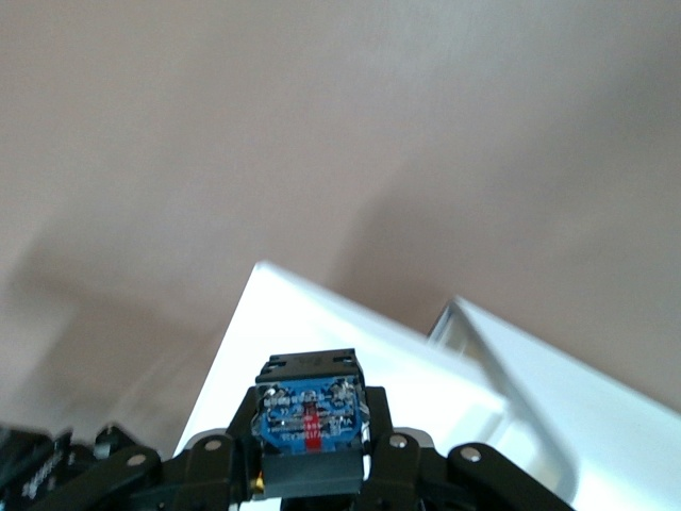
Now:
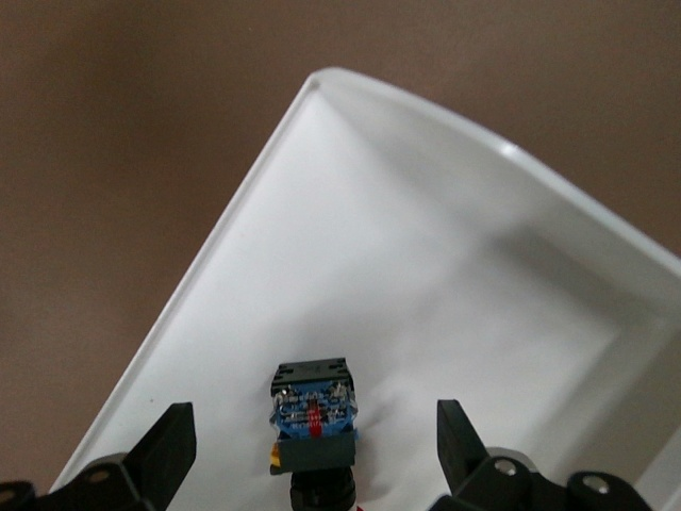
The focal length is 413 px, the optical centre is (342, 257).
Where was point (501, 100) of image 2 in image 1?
[431, 189]
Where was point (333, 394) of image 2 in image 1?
moved
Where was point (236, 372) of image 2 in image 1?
hidden
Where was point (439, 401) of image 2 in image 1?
on the gripper
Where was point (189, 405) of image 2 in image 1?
on the gripper
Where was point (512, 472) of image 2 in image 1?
on the gripper
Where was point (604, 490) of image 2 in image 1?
on the gripper
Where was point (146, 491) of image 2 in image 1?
on the gripper
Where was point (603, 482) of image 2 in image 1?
on the gripper
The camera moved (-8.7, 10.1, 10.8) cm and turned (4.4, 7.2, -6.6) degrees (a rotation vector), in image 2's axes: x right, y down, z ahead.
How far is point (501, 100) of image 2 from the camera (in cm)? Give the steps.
In image 1: (431, 189)
Lens distortion: small
Corrected for the turn = (431, 189) rotated by (-4.4, -7.2, 6.6) degrees = (383, 230)
Shift in y = 230 - 100 = 130 px
Pixels from centre = 230 - 257 = -27 px
Depth = (focal length * move down - pixels from centre * move ahead) / shift = (413 * 10.1 - (-27) * 10.8) / 130 = (4171.3 - (-291.6)) / 130 = 4462.9 / 130 = 34.3 cm
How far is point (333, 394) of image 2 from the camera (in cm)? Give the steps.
In image 1: it moved, so can't triangulate
Depth ≈ 18.4 cm
